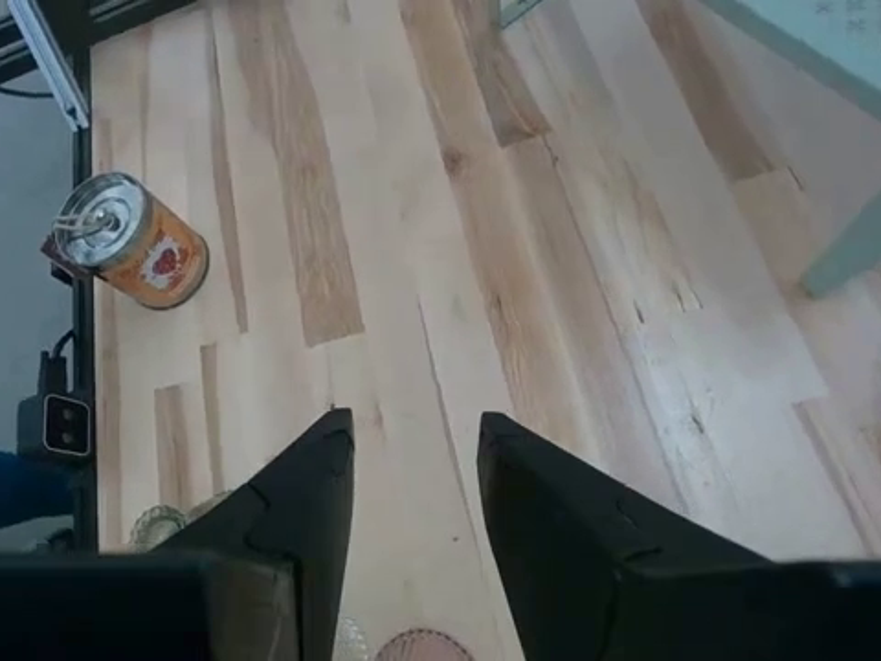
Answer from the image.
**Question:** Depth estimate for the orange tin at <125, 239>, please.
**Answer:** about 0.420 metres

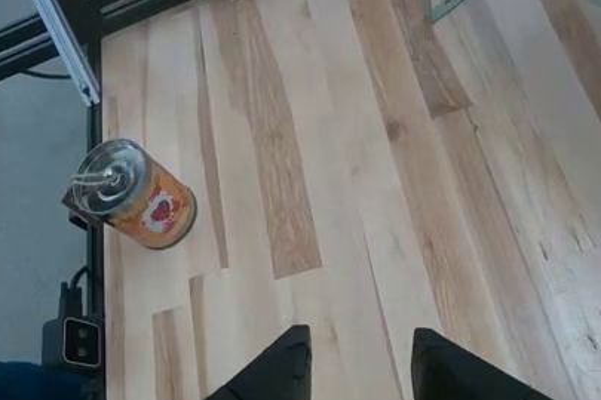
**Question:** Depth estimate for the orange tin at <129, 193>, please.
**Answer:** about 0.421 metres

